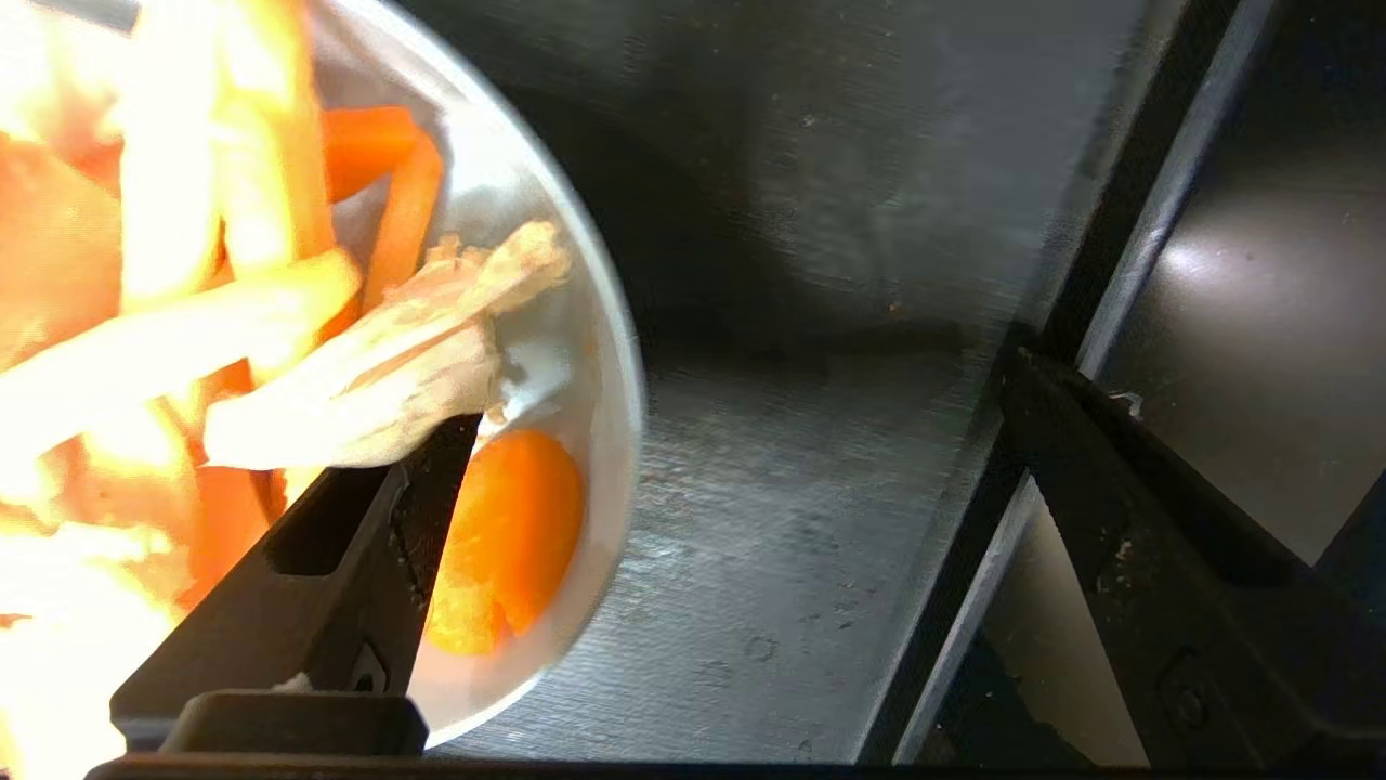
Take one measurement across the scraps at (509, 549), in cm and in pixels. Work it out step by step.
Real size ≈ 3.8 cm
Edges: (480, 654), (541, 434)
Size in pixels = √((541 − 480)² + (654 − 434)²) = 228 px
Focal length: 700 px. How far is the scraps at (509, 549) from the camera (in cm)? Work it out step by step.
Distance = focal length × real size ÷ size in pixels = 700 × 3.8 ÷ 228 = 11.7 cm
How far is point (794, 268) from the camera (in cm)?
13.0
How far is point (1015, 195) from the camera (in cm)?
12.4
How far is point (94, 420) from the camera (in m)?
0.090
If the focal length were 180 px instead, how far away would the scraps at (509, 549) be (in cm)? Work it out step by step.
Distance = focal length × real size ÷ size in pixels = 180 × 3.8 ÷ 228 = 3.0 cm
